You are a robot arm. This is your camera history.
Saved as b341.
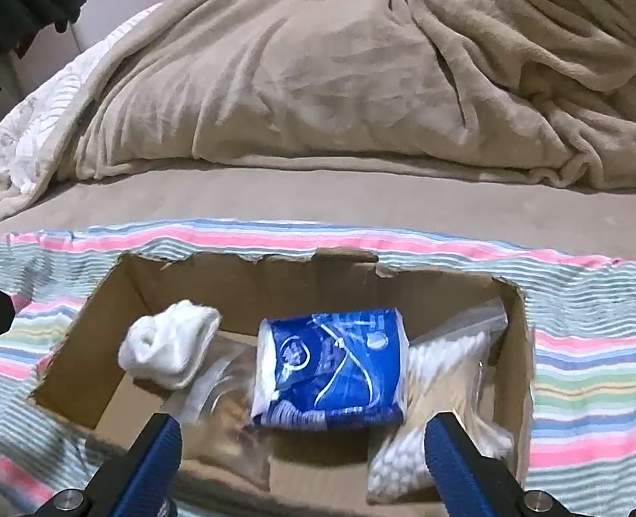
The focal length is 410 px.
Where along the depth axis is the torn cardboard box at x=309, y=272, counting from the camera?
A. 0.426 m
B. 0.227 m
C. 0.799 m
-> B
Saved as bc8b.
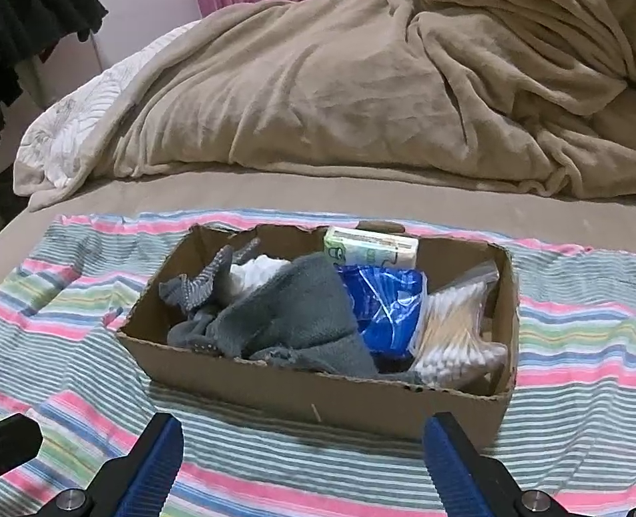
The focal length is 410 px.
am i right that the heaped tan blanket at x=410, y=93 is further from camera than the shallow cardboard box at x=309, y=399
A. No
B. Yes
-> B
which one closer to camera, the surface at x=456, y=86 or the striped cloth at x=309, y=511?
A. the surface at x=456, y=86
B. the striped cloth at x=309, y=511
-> B
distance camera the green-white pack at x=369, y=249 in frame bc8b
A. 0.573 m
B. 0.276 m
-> B
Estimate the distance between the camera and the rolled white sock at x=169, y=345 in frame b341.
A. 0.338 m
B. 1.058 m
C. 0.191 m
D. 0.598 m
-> C
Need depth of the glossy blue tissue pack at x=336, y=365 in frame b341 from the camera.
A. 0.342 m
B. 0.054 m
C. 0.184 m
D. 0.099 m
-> C
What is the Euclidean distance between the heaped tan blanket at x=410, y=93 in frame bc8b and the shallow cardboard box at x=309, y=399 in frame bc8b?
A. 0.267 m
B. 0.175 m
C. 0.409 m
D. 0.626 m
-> C
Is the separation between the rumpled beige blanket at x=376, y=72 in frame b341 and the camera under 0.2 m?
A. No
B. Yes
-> A
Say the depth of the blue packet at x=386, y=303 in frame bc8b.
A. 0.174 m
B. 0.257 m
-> B
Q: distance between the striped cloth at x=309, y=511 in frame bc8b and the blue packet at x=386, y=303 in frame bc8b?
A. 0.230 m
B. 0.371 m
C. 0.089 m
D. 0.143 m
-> D
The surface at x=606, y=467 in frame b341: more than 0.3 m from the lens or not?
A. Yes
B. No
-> B
